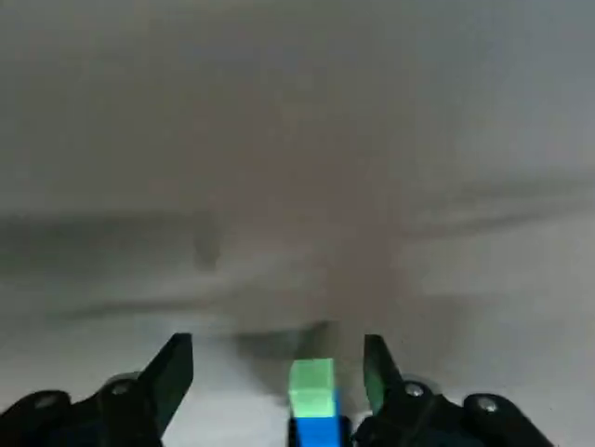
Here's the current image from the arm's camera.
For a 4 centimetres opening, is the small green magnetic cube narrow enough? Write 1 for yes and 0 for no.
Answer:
1
